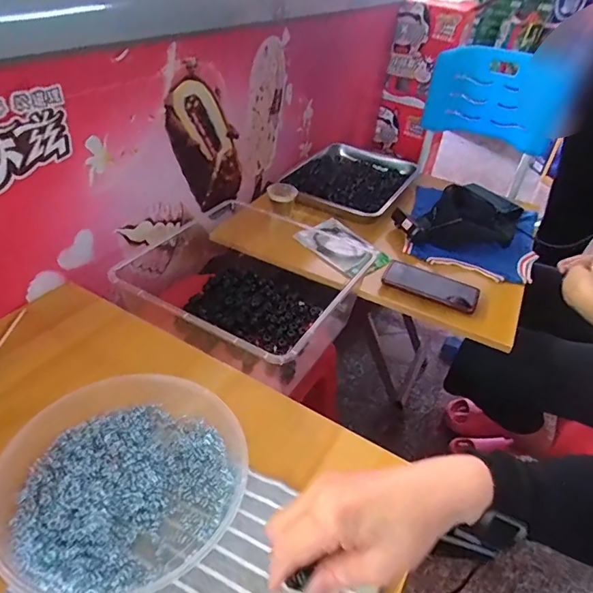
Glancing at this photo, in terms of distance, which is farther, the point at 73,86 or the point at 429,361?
the point at 429,361

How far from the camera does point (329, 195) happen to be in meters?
1.035

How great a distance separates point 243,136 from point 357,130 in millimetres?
851

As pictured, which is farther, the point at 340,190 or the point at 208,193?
the point at 340,190

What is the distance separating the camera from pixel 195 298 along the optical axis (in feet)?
2.600

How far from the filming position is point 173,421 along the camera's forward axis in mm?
511

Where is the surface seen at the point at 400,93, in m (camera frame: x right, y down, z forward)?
(0.360, -0.704, 1.565)

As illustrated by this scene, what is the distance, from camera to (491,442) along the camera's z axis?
110.5 cm

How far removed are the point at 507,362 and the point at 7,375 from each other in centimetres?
85.2

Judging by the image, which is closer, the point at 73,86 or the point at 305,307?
the point at 73,86

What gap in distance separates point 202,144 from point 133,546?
0.681 meters

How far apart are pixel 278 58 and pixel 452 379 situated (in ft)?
2.559

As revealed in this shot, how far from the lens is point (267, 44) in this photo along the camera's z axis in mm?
901

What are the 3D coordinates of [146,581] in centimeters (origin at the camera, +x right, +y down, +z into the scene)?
(-12.6, 24.1, 38.1)

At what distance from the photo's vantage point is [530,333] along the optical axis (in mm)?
884

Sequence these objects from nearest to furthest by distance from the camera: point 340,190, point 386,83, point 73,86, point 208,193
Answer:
point 73,86
point 208,193
point 340,190
point 386,83

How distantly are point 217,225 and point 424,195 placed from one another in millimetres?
523

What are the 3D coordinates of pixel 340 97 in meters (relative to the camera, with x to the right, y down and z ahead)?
(0.161, -0.730, 1.656)

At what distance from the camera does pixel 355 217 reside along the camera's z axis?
989 millimetres

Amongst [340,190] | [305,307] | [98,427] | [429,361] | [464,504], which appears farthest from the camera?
[429,361]

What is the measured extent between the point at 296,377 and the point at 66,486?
1.143ft

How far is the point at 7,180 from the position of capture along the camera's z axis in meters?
0.562

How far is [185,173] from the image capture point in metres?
0.845
